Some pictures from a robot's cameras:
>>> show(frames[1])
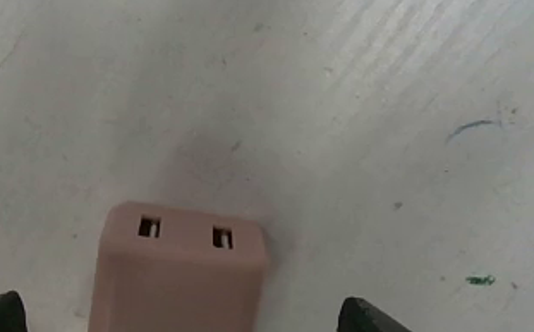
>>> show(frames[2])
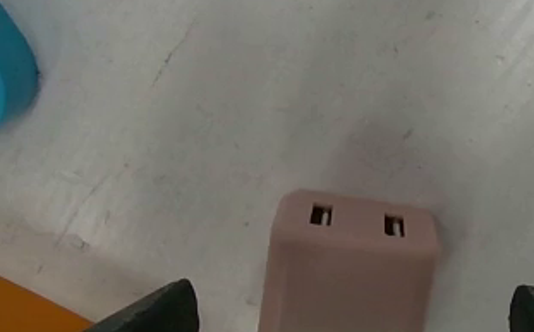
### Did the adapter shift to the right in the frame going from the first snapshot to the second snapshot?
yes

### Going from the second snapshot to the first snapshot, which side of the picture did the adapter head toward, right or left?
left

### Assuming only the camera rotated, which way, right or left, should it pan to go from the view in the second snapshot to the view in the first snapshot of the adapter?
right

